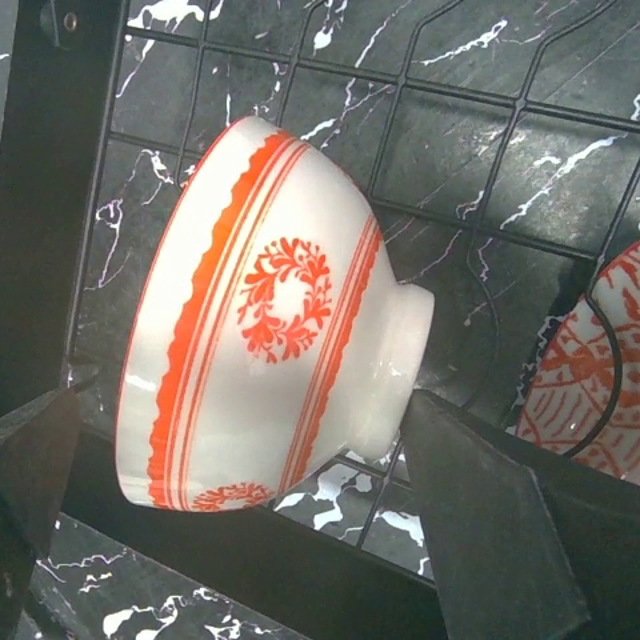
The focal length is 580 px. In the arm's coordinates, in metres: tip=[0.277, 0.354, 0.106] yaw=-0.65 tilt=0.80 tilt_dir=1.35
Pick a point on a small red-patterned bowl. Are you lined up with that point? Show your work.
Small red-patterned bowl: at (279, 346)
Spot straight below the gripper: (215, 394)
Offset right in the image: about 0.025 m
Offset up in the image: about 0.019 m
Image right, in the arm's axes = (cos(yaw), sin(yaw)) = (cos(-0.65), sin(-0.65)) = (0.796, -0.605)
Image up, in the arm's axes = (-sin(yaw), cos(yaw)) = (0.605, 0.796)
Move = offset right * image right + offset up * image up = 0.025 * (0.796, -0.605) + 0.019 * (0.605, 0.796) = (0.031, 0.000) m
New position = tip + move = (0.277, 0.354) + (0.031, 0.000) = (0.308, 0.354) m
Distance to move = sqrt(0.031^2 + 0.000^2) = 0.031 m
Lined up (within 0.02 m)? 0.031 >= 0.02, so no
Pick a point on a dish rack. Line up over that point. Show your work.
Dish rack: at (506, 260)
Spot straight below the gripper: (215, 394)
Offset right in the image: about 0.069 m
Offset up in the image: about 0.031 m
Image right, in the arm's axes = (cos(yaw), sin(yaw)) = (cos(-0.65), sin(-0.65)) = (0.796, -0.605)
Image up, in the arm's axes = (-sin(yaw), cos(yaw)) = (0.605, 0.796)
Move = offset right * image right + offset up * image up = 0.069 * (0.796, -0.605) + 0.031 * (0.605, 0.796) = (0.074, -0.017) m
New position = tip + move = (0.277, 0.354) + (0.074, -0.017) = (0.351, 0.337) m
Distance to move = sqrt(0.074^2 + (-0.017)^2) = 0.076 m
Lined up before moving (within 0.02 m)? 0.076 >= 0.02, so no
